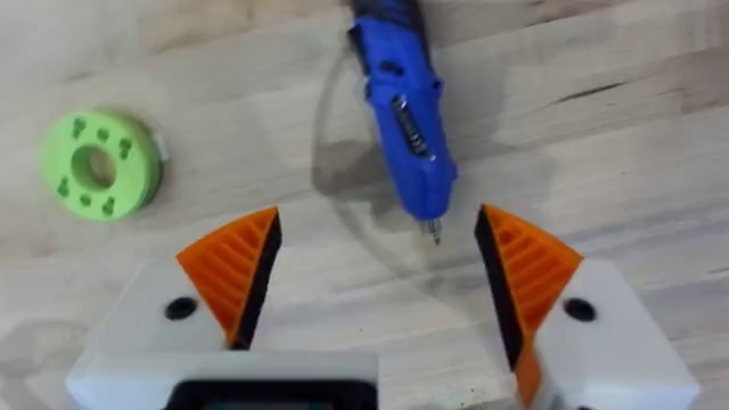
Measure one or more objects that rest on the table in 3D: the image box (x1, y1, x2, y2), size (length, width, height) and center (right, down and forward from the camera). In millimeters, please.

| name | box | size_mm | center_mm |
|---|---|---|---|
| green tape roll | [42, 110, 162, 221] | [91, 86, 21] | [-212, -33, 345] |

